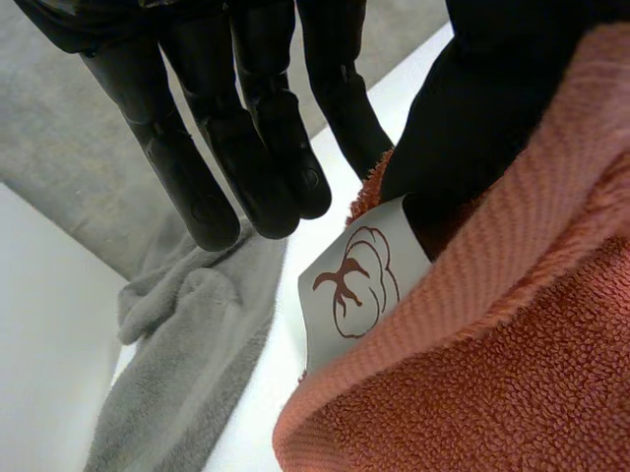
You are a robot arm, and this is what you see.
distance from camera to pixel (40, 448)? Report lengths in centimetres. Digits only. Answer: 32.2
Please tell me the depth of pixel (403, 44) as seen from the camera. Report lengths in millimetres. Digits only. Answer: 634
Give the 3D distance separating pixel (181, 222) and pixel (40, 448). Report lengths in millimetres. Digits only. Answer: 303
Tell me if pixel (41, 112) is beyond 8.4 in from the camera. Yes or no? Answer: yes
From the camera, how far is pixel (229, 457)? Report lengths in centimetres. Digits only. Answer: 22.9
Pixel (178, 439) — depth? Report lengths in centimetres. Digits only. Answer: 25.0
